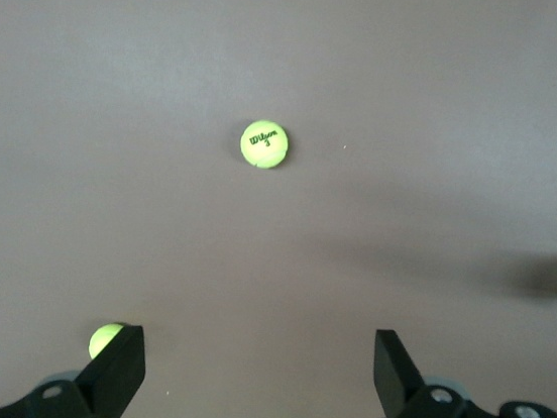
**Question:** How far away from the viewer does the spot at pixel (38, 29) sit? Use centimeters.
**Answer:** about 60.1 cm

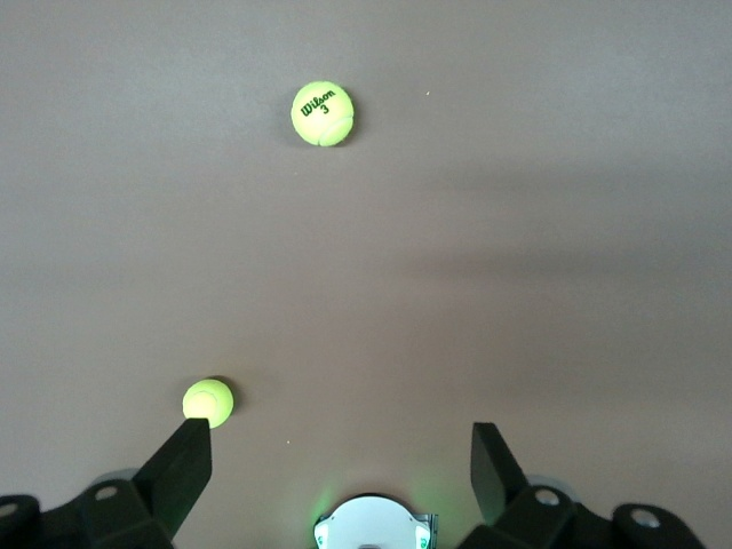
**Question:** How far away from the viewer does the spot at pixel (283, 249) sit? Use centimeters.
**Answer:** about 58.7 cm

